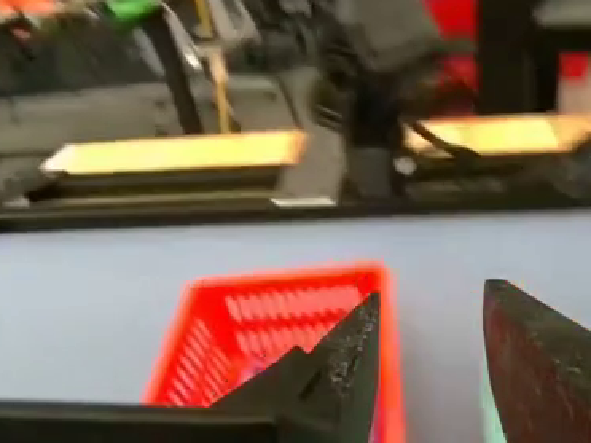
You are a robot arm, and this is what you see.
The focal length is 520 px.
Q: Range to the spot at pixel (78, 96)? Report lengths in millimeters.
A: 3454 millimeters.
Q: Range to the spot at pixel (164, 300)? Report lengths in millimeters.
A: 386 millimeters.
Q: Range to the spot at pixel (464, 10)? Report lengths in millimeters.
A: 622 millimeters.
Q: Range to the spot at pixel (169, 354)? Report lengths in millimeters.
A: 265 millimeters.
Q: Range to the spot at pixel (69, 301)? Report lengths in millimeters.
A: 405 millimeters.
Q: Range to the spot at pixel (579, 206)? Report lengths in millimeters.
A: 365 millimeters.
